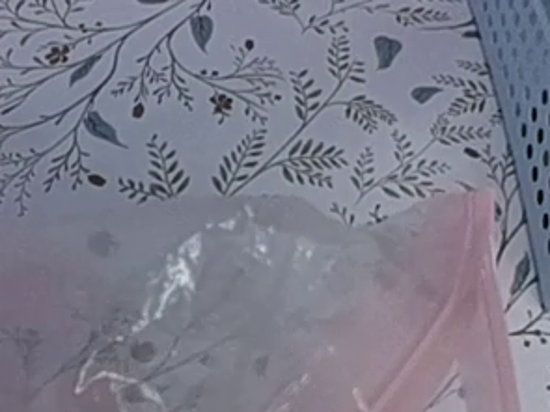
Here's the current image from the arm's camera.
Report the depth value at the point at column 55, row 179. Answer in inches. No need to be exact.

Approximately 13 in.

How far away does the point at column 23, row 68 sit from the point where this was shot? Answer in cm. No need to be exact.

Approximately 36 cm.

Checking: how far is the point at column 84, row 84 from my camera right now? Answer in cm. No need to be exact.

Approximately 36 cm.

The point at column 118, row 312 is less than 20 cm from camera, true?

No.

